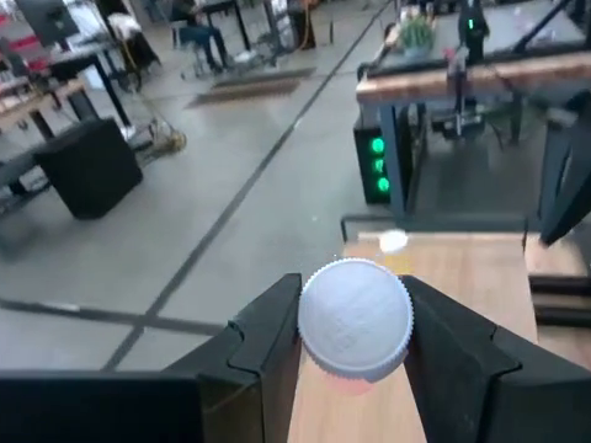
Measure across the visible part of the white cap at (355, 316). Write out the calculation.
True size ≈ 2.7 cm
Edges: (342, 377), (367, 261)
Apparent size = √((367 − 342)² + (377 − 261)²) = 119 px
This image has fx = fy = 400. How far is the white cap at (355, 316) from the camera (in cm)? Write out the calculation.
Depth = focal length × true size / apparent size = 400 × 2.7 / 119 = 9.1 cm
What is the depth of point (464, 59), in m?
1.326
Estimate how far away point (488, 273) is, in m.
0.396
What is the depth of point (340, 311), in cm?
9.1
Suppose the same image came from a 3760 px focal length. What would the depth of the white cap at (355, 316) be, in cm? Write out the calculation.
Depth = focal length × true size / apparent size = 3760 × 2.7 / 119 = 85.3 cm
